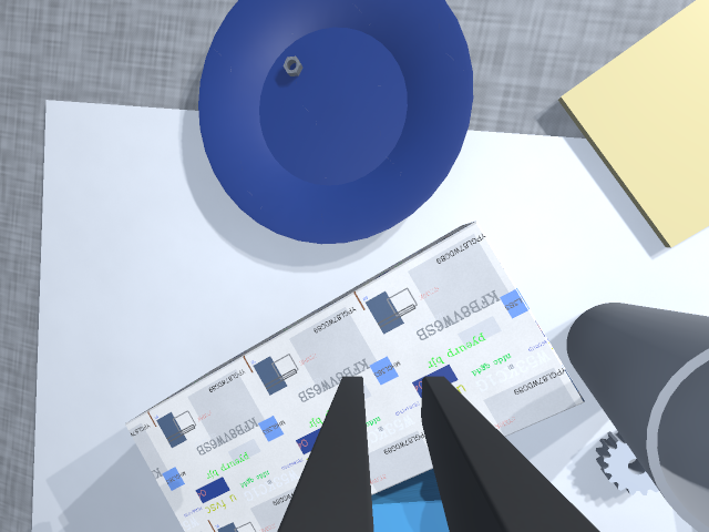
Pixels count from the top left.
(1) Depth to the tile seen at (655, 122), please.
Solution: Roughly 19.9 centimetres from the viewpoint.
(2) Depth to the plate seen at (337, 114), please.
Solution: Roughly 23.3 centimetres from the viewpoint.
(3) Depth to point (513, 278), please.
Solution: Roughly 22.4 centimetres from the viewpoint.
(4) Depth to the box seen at (379, 335), please.
Solution: Roughly 16.1 centimetres from the viewpoint.
(5) Depth to point (455, 135), please.
Solution: Roughly 21.1 centimetres from the viewpoint.
